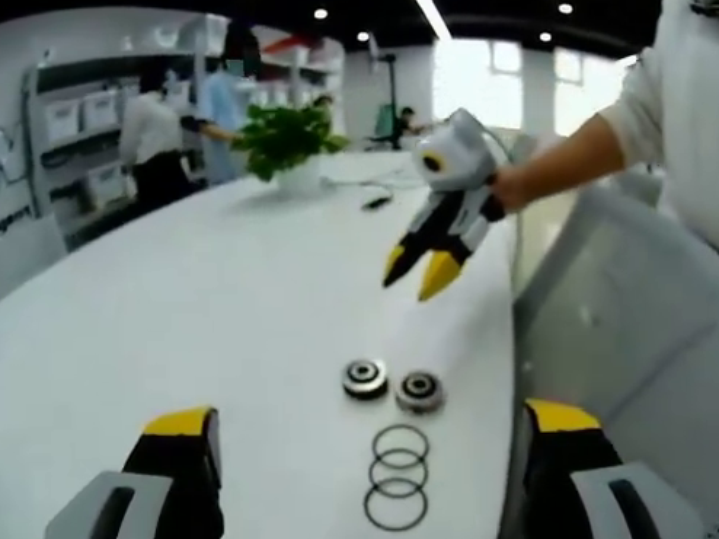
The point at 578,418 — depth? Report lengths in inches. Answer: 3.1 inches
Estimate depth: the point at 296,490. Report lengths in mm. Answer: 186 millimetres
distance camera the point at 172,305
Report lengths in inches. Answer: 16.4 inches
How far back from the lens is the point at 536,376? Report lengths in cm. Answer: 28.2 centimetres
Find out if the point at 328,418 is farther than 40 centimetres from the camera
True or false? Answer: False
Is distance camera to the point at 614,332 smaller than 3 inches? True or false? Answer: False
